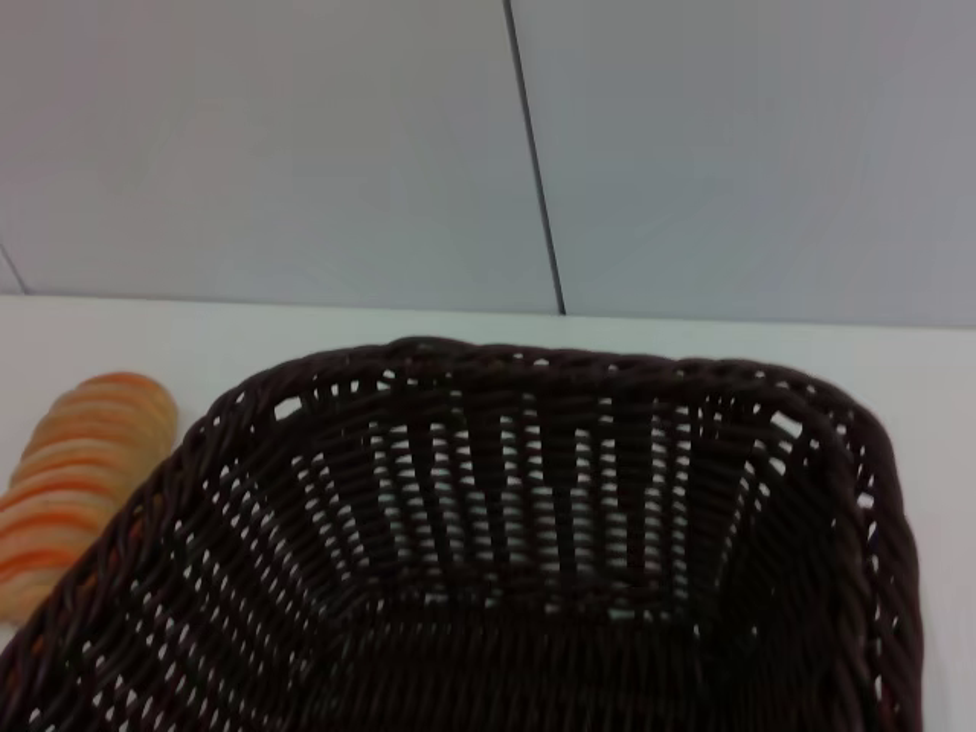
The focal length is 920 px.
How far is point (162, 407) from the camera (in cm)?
46.7
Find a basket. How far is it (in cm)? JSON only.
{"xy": [418, 532], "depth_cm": 35.6}
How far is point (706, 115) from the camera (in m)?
0.411
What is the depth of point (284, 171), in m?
0.511
